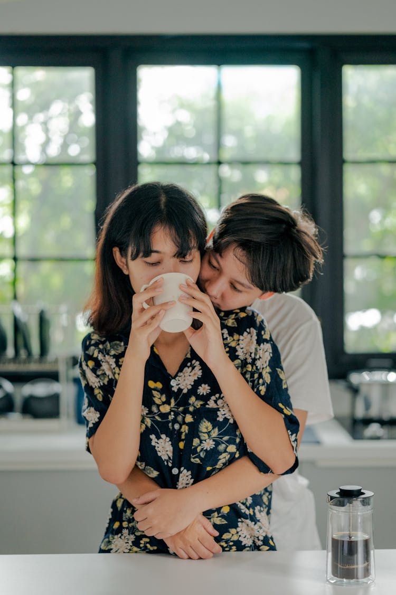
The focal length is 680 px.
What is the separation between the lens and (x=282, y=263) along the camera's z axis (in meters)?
1.43

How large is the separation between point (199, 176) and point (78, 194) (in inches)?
22.0

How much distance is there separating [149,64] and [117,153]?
0.43m

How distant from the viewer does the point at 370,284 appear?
3.12 m

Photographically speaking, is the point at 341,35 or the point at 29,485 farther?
the point at 341,35

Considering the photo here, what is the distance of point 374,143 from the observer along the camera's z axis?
10.1 ft

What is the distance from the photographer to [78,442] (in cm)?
254

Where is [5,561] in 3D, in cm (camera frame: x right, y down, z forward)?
(-34, 47, 120)

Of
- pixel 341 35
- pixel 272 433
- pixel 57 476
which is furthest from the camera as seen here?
pixel 341 35

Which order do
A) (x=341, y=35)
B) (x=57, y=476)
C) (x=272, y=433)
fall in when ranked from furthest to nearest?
(x=341, y=35) → (x=57, y=476) → (x=272, y=433)

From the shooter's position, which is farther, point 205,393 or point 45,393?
point 45,393

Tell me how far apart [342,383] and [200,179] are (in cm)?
112

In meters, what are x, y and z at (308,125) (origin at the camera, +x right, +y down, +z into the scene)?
(0.51, -0.79, 3.11)

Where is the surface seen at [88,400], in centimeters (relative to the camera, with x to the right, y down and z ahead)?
(-23, 22, 142)

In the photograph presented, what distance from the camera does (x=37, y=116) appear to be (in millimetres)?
3084

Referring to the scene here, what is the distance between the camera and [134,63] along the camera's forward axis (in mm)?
3051

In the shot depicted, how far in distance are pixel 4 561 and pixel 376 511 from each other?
5.48 feet

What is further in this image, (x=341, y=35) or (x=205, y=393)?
(x=341, y=35)

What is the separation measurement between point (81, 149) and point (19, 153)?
0.29 metres

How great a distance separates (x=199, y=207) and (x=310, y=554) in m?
0.71

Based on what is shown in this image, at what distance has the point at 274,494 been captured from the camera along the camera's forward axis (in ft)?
5.86

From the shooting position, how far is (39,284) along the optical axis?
10.2 feet

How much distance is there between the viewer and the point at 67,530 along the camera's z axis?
254 cm
